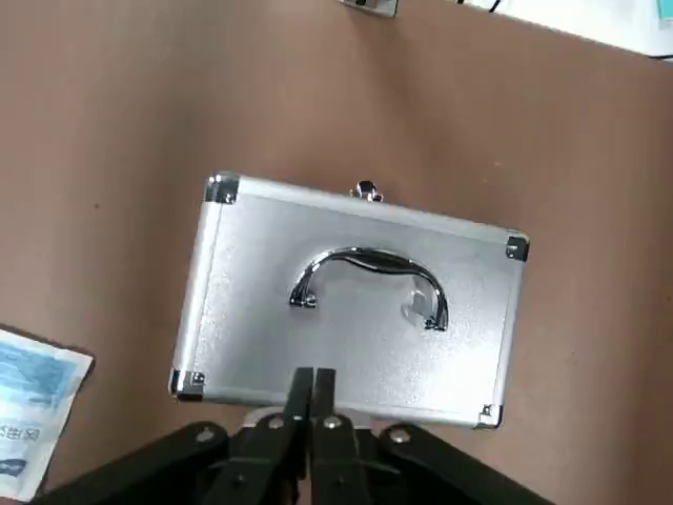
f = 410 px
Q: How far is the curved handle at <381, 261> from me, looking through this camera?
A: 28.9 cm
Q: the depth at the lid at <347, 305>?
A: 28.8 cm
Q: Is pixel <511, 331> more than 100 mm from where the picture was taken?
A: yes
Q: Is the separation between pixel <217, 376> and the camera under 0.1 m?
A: no
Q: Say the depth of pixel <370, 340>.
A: 29.2 cm
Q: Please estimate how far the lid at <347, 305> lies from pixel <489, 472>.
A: 20.1 cm
